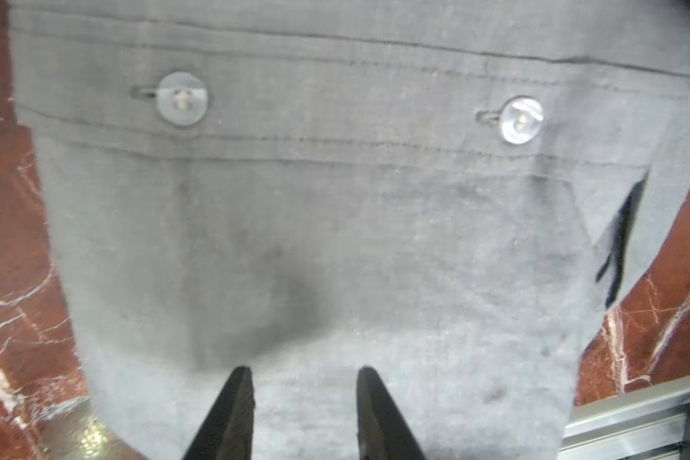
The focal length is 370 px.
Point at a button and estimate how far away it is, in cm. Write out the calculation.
Position in the image: (183, 96)
Endpoints: (156, 90), (207, 107)
Apparent size = √((207 − 156)² + (107 − 90)²) = 54 px
Actual size ≈ 1.3 cm
Distance from the camera = focal length × actual size / apparent size = 370 × 1.3 / 54 = 8.9 cm
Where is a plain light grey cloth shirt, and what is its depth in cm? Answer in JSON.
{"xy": [332, 230], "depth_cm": 10.7}
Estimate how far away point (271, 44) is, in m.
0.089
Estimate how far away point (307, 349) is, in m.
0.119
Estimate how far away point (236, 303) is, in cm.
11.1
